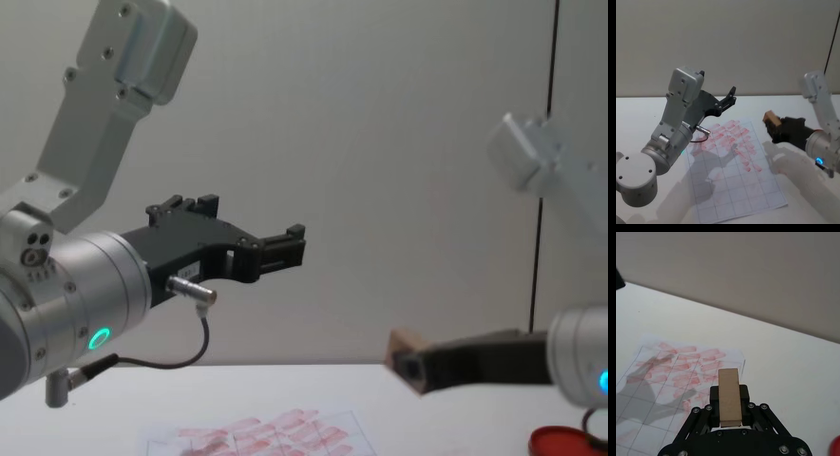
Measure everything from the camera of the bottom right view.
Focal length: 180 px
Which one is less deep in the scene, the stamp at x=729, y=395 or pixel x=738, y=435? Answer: pixel x=738, y=435
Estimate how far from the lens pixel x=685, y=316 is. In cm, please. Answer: ~40.1 cm
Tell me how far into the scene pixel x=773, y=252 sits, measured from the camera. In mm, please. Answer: ~291 mm
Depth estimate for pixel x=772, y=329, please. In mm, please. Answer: ~370 mm
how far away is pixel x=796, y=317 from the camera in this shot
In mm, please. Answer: ~352 mm
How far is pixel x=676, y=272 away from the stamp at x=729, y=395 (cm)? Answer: ~36.1 cm
